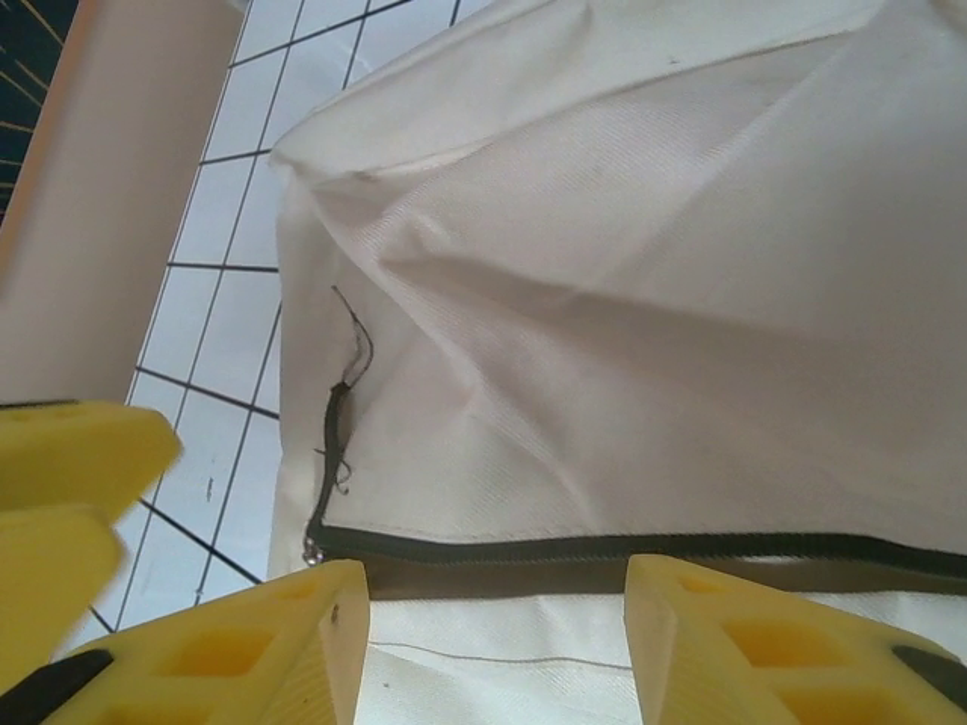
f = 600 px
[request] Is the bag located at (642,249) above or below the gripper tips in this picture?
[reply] above
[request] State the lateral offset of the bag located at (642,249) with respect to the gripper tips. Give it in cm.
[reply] 4.3 cm right
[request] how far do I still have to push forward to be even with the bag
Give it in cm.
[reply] roughly 10.1 cm
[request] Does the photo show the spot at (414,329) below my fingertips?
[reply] no
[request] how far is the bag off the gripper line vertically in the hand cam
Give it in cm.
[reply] 2.7 cm up
